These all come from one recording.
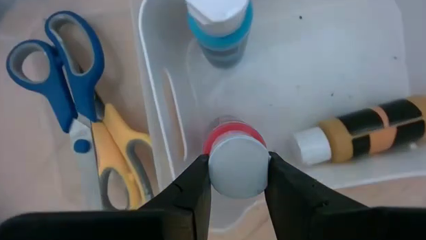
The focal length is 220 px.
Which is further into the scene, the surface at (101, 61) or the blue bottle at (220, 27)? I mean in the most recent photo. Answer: the surface at (101, 61)
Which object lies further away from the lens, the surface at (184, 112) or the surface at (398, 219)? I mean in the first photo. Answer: the surface at (184, 112)
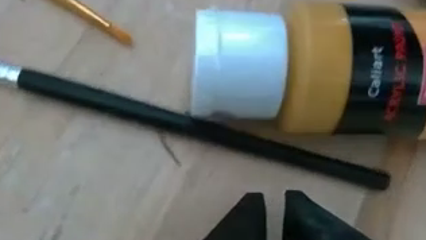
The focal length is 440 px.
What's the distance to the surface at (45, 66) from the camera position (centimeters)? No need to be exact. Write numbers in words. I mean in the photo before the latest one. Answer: twenty centimetres
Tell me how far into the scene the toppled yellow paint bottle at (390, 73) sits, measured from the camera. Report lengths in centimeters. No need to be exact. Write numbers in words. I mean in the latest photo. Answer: ten centimetres
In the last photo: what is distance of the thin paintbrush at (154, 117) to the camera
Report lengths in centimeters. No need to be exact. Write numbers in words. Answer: twelve centimetres
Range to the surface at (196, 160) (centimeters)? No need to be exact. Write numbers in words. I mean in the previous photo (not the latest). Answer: ten centimetres
